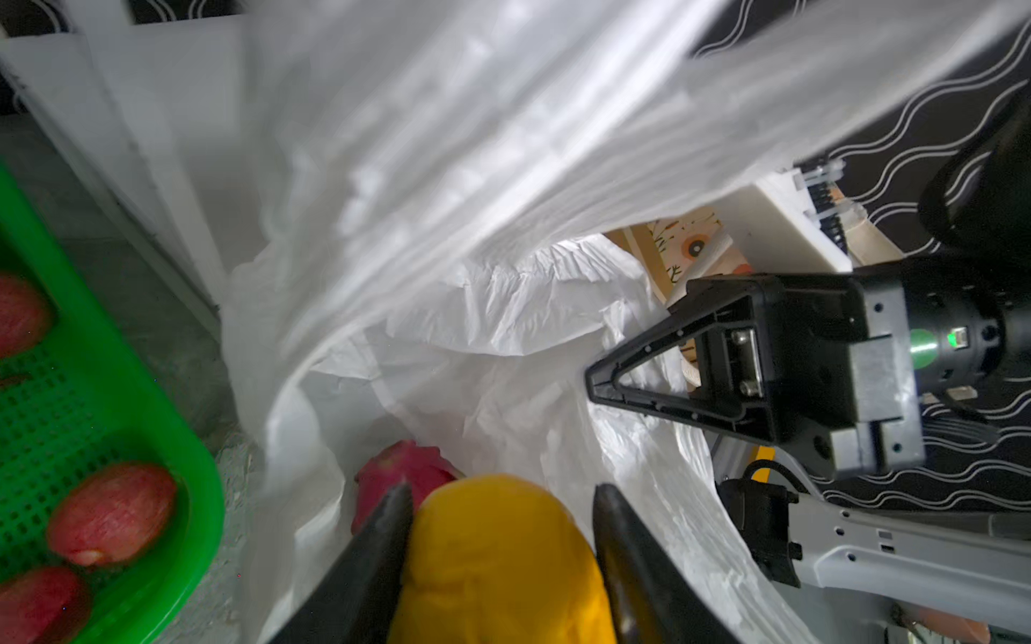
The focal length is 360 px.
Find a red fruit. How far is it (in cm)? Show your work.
Location: (113, 515)
Opposite edges: (83, 481), (144, 549)
Span in pixels = √((144 − 83)² + (549 − 481)²) = 91 px
Real span ≈ 5.5 cm
Depth = focal length × real span ÷ span in pixels = 360 × 5.5 ÷ 91 = 21.8 cm
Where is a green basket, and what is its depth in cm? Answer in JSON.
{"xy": [91, 414], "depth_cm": 27.9}
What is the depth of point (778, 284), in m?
0.149
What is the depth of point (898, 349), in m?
0.122
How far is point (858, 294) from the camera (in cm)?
12.3
